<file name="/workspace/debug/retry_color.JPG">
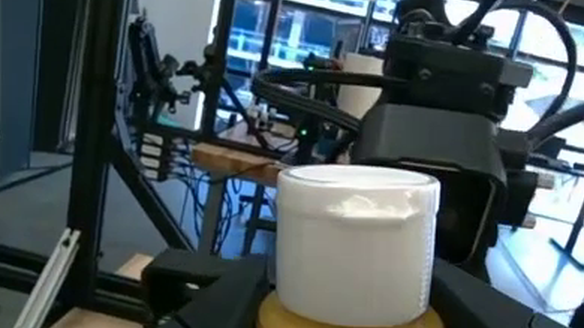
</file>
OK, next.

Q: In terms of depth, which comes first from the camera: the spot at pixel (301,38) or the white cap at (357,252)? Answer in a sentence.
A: The white cap at (357,252) is closer.
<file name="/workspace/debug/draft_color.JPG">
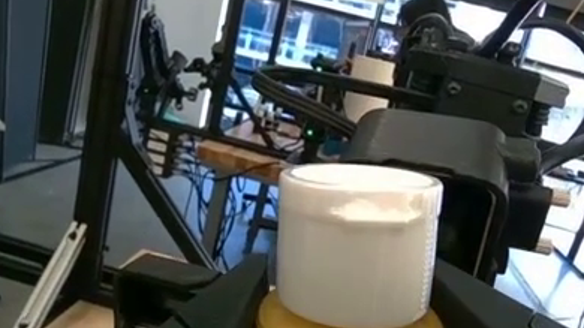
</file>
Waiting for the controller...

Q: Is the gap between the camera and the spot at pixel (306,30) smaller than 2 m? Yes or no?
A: no
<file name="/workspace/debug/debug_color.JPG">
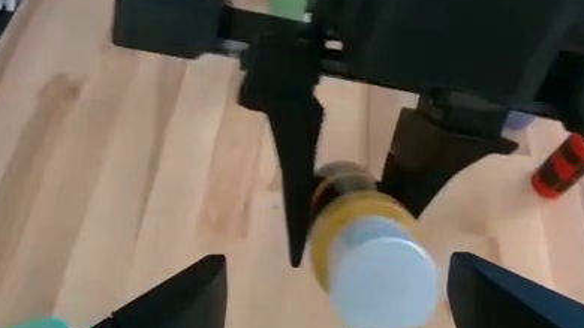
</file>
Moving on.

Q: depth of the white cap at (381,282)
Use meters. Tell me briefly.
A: Estimated at 0.115 m.
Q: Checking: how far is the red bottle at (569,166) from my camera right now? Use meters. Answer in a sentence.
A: Its depth is about 0.414 m.
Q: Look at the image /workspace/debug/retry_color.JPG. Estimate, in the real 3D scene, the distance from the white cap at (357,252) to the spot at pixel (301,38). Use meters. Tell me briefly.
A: Straight line: 4.614 m.
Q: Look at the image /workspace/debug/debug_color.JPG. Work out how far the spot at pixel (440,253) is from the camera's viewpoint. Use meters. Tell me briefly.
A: Estimated at 0.411 m.
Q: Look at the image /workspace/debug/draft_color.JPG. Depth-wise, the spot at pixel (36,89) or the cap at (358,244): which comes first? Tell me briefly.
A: The cap at (358,244), by the look of it.
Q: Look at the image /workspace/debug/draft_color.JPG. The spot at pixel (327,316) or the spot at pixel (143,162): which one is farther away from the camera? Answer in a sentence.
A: The spot at pixel (143,162) is farther.
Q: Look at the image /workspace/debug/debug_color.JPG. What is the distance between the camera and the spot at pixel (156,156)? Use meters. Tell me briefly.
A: 0.438 m, roughly.
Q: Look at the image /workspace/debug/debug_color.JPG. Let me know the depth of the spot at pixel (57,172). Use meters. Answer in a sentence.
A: It's 0.420 m away.
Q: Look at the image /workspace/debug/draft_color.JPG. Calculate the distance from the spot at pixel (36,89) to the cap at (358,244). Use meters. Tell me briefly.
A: Somewhere around 3.826 m.
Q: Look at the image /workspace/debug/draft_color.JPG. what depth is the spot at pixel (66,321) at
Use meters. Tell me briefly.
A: 0.586 m, roughly.
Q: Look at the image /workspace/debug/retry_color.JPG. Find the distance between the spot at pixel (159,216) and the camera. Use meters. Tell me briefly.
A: Approximately 0.598 m.
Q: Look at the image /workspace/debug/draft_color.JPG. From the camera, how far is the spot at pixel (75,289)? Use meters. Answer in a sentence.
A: I'd estimate 0.628 m.
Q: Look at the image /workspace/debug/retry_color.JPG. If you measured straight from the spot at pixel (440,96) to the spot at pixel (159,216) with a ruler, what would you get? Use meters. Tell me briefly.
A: Around 0.462 m, point to point.
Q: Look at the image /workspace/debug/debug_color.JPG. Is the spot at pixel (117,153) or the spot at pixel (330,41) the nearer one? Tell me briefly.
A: The spot at pixel (330,41).
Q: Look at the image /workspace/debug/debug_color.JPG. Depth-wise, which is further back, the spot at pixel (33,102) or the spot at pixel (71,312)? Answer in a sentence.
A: It would be the spot at pixel (33,102).
